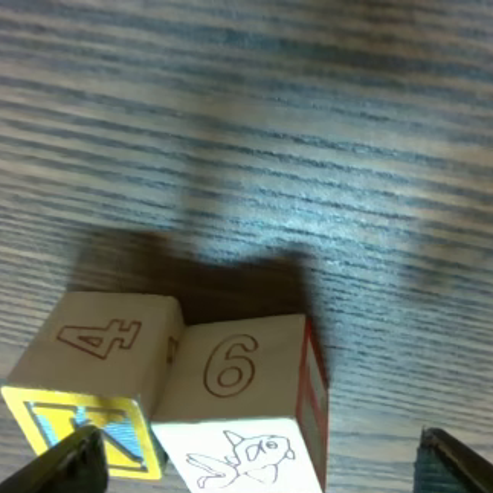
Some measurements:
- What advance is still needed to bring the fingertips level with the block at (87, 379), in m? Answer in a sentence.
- The gripper's remaining advance to be level with the block at (87, 379) is 0.008 m.
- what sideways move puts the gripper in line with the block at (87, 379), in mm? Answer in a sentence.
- The off-center distance of the block at (87, 379) from the gripper centerline is 34 mm to the left.
